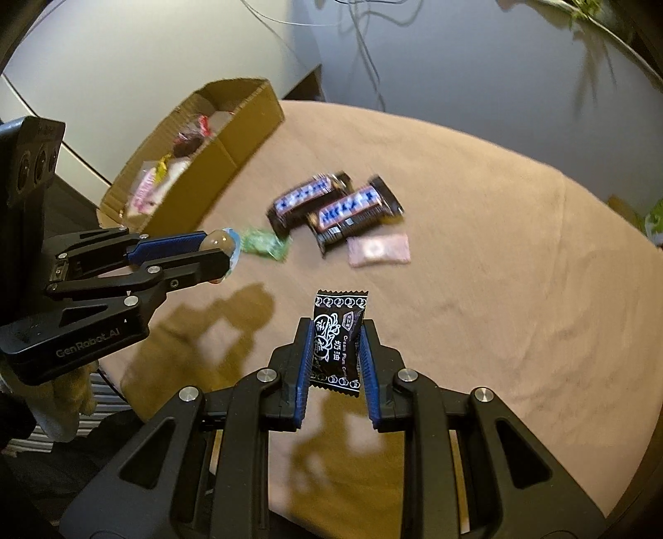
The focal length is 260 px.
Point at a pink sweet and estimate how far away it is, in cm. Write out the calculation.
Position in the image: (379, 249)
Opposite edges: (348, 252), (409, 248)
Apparent span = √((409 - 348)² + (252 - 248)²) = 61 px
Real span ≈ 4.8 cm
Depth = focal length × real span / apparent span = 260 × 4.8 / 61 = 20.5 cm
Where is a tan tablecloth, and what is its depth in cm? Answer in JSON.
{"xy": [497, 290], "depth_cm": 16.7}
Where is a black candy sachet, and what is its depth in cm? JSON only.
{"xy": [338, 340], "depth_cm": 11.1}
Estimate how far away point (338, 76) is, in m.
0.61
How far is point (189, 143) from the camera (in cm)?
28.3
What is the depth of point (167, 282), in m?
0.11
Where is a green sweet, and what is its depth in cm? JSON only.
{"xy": [265, 245], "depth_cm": 21.8}
